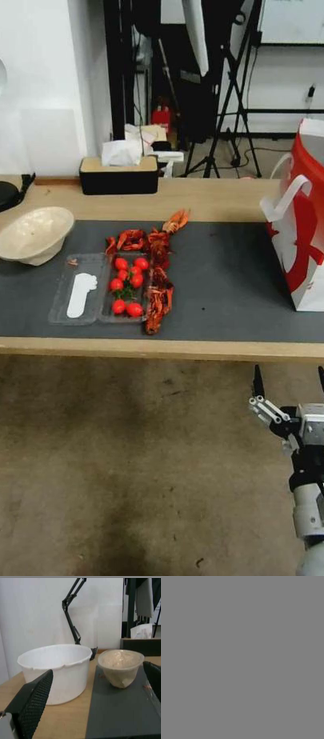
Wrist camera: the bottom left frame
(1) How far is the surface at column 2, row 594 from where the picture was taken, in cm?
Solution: ~81.0 cm
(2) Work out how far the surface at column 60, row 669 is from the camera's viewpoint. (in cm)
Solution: ~26.8 cm
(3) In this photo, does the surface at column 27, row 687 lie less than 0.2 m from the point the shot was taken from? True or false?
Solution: true
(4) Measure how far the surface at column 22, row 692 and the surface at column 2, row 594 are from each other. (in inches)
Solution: ~37.5 in
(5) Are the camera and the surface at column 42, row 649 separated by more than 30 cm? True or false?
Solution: true
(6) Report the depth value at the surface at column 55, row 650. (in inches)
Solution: ~18.1 in
